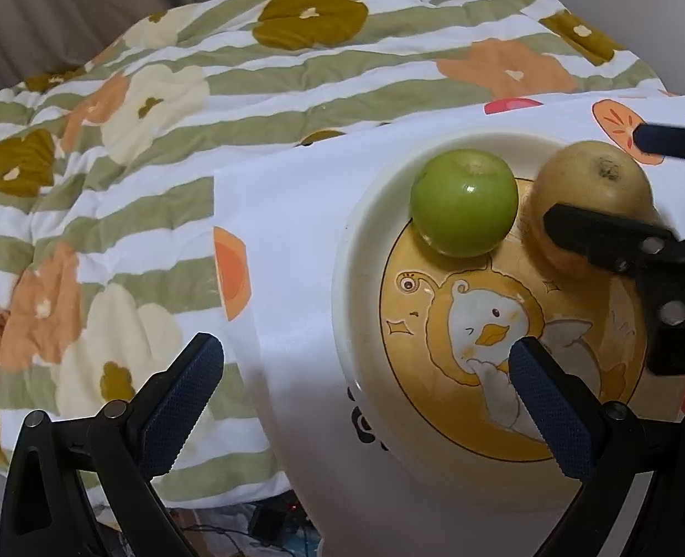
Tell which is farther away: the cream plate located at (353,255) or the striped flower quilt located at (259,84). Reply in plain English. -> That's the striped flower quilt.
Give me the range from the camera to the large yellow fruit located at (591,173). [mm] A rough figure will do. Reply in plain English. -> Somewhere near 116 millimetres.
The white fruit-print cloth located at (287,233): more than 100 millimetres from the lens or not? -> Yes.
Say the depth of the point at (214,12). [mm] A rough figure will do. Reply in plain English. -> The point at (214,12) sits about 638 millimetres away.
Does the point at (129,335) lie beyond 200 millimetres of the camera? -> Yes.
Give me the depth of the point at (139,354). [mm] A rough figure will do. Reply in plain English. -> About 378 millimetres from the camera.
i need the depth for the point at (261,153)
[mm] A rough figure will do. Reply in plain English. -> 481 millimetres, roughly.
